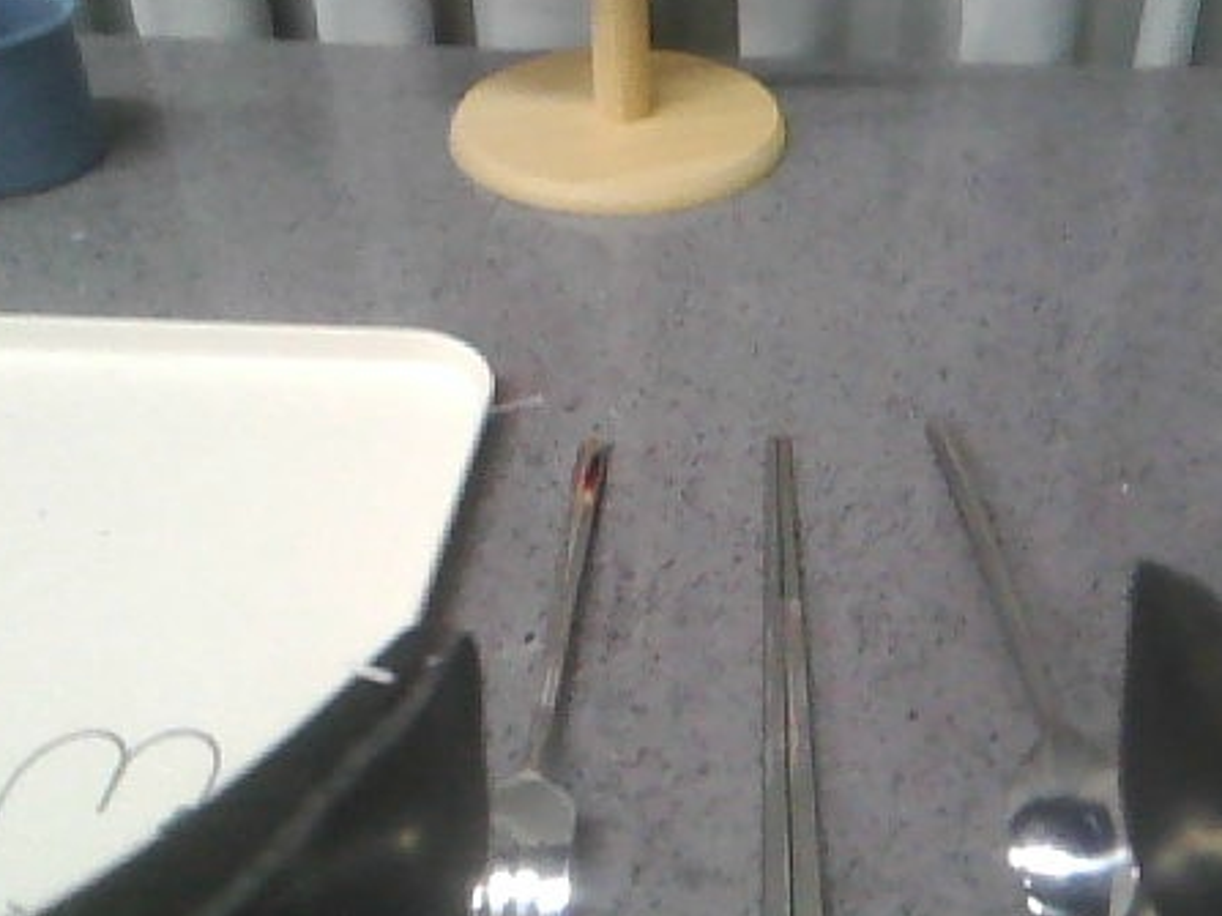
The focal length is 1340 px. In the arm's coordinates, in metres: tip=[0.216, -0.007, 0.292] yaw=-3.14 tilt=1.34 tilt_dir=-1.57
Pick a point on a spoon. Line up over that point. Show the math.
Spoon: pixel (1026, 676)
Spot straight below the gripper: below the image
Error right in the image ~ 0.053 m
Error up in the image ~ 0.167 m
Image right, in the arm's axes = (cos(yaw), sin(yaw)) = (cos(-3.14), sin(-3.14)) = (-1.000, -0.002)
Image up, in the arm's axes = (-sin(yaw), cos(yaw)) = (0.002, -1.000)
Move = error right * image right + error up * image up = 0.053 * (-1.000, -0.002) + 0.167 * (0.002, -1.000) = (-0.053, -0.167) m
Goal = tip + move = (0.216, -0.007) + (-0.053, -0.167) = (0.163, -0.174) m
Length of the move = sqrt((-0.053)**2 + (-0.167)**2) = 0.175 m
Already lined up (within 0.02 m)? 0.175 >= 0.02, so no
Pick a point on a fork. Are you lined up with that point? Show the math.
Fork: pixel (534, 824)
Spot straight below the gripper: below the image
Error right in the image ~ -0.067 m
Error up in the image ~ 0.116 m
Image right, in the arm's axes = (cos(yaw), sin(yaw)) = (cos(-3.14), sin(-3.14)) = (-1.000, -0.002)
Image up, in the arm's axes = (-sin(yaw), cos(yaw)) = (0.002, -1.000)
Move = error right * image right + error up * image up = -0.067 * (-1.000, -0.002) + 0.116 * (0.002, -1.000) = (0.067, -0.116) m
Goal = tip + move = (0.216, -0.007) + (0.067, -0.116) = (0.283, -0.123) m
Length of the move = sqrt(0.067**2 + (-0.116)**2) = 0.134 m
Lined up (within 0.02 m)? 0.134 >= 0.02, so no
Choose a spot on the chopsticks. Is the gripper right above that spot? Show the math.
Chopsticks: pixel (788, 734)
Spot straight below the gripper: below the image
Error right in the image ~ -0.009 m
Error up in the image ~ 0.147 m
Image right, in the arm's axes = (cos(yaw), sin(yaw)) = (cos(-3.14), sin(-3.14)) = (-1.000, -0.002)
Image up, in the arm's axes = (-sin(yaw), cos(yaw)) = (0.002, -1.000)
Move = error right * image right + error up * image up = -0.009 * (-1.000, -0.002) + 0.147 * (0.002, -1.000) = (0.009, -0.147) m
Goal = tip + move = (0.216, -0.007) + (0.009, -0.147) = (0.225, -0.154) m
Length of the move = sqrt(0.009**2 + (-0.147)**2) = 0.147 m
Lined up (within 0.02 m)? 0.147 >= 0.02, so no
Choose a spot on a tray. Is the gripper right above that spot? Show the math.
Tray: pixel (168, 512)
Spot straight below the gripper: below the image
Error right in the image ~ -0.190 m
Error up in the image ~ 0.220 m
Image right, in the arm's axes = (cos(yaw), sin(yaw)) = (cos(-3.14), sin(-3.14)) = (-1.000, -0.002)
Image up, in the arm's axes = (-sin(yaw), cos(yaw)) = (0.002, -1.000)
Move = error right * image right + error up * image up = -0.190 * (-1.000, -0.002) + 0.220 * (0.002, -1.000) = (0.190, -0.220) m
Goal = tip + move = (0.216, -0.007) + (0.190, -0.220) = (0.406, -0.227) m
Length of the move = sqrt(0.190**2 + (-0.220)**2) = 0.291 m
Lined up (within 0.02 m)? 0.291 >= 0.02, so no
